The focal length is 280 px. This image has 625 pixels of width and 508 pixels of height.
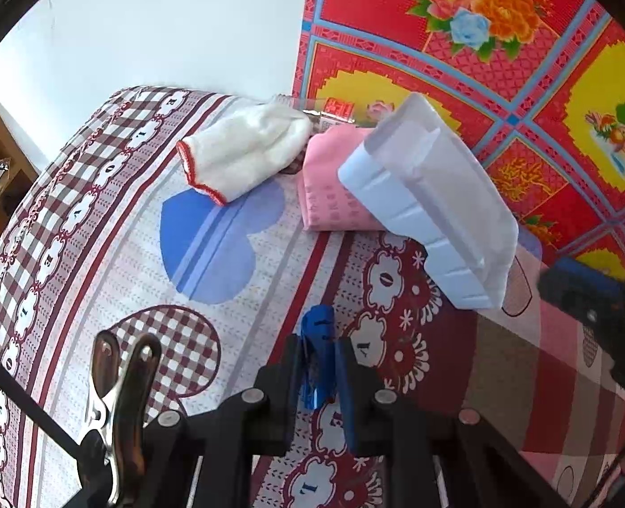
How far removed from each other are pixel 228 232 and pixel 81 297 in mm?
97

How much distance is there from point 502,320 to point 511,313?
0.01 meters

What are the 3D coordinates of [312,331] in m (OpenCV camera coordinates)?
(0.000, 0.036, 0.124)

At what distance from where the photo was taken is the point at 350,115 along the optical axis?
0.530ft

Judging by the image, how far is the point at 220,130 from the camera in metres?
0.14

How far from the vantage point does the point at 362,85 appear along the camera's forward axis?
15.6cm

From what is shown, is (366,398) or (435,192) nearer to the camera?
(366,398)

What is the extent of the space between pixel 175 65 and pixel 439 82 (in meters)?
0.21

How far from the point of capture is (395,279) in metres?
0.15

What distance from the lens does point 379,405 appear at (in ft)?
0.24

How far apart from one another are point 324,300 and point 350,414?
2.74 inches

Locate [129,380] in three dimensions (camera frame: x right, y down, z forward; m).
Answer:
(-0.056, 0.037, 0.063)

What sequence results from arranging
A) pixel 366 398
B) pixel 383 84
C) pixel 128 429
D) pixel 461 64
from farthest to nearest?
1. pixel 383 84
2. pixel 461 64
3. pixel 366 398
4. pixel 128 429

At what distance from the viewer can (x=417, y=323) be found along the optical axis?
139 mm

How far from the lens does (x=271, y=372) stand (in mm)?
90

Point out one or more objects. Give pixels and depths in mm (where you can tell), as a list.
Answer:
- plain white wall [169,27]
- bed [236,259]: 139 mm

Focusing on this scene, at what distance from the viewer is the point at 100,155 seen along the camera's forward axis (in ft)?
0.50

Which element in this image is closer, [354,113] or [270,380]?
[270,380]
